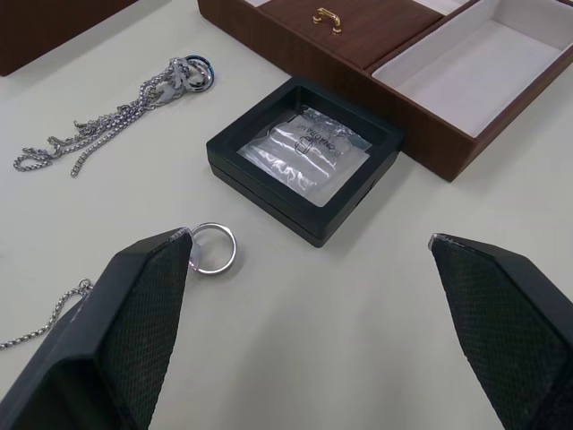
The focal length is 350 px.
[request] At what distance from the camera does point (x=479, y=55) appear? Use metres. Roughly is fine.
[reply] about 0.22 m
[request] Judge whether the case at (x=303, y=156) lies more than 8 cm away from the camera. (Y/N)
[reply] Y
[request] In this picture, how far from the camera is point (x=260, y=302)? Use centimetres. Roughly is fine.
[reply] about 14 cm
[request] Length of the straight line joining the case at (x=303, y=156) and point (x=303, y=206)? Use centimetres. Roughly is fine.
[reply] about 3 cm
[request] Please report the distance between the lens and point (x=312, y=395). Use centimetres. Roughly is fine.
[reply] about 12 cm
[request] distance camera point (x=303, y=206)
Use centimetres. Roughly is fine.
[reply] about 15 cm
